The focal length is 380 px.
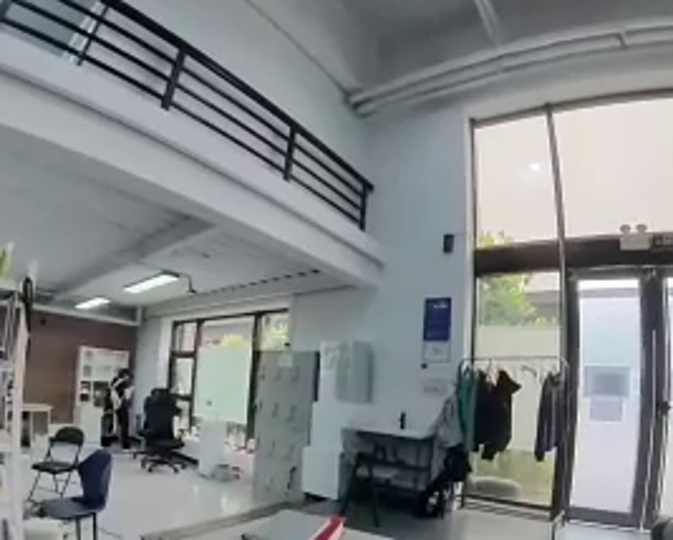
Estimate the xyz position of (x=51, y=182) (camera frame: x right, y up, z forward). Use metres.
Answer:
(-2.297, 0.816, 2.793)

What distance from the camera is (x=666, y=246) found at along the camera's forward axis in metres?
2.940

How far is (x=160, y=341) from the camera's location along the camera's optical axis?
5.535 m

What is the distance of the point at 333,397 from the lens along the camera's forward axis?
12.450ft

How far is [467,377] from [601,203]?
7.343 feet

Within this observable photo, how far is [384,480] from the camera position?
3.044 meters

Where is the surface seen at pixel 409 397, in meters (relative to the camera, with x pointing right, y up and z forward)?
(0.758, -1.292, 3.706)

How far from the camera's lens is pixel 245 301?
5.416 metres

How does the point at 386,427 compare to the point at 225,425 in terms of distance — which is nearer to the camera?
the point at 386,427

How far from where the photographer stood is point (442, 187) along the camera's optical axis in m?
4.232

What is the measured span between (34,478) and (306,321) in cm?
389.7

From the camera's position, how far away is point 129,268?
4.214m

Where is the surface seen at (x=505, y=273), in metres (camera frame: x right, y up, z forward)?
(1.737, 0.010, 3.782)

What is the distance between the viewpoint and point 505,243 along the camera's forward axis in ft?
12.738

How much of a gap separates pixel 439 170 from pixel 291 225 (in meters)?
1.983

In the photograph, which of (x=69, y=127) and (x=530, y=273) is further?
(x=530, y=273)

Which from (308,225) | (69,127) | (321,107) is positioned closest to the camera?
(69,127)

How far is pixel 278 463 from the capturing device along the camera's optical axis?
12.720 feet

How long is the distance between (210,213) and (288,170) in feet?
3.652

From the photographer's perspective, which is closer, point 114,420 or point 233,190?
point 233,190

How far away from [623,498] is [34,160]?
18.325ft

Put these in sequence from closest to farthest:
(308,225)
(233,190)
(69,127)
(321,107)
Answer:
(69,127), (233,190), (308,225), (321,107)

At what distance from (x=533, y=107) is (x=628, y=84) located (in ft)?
3.577
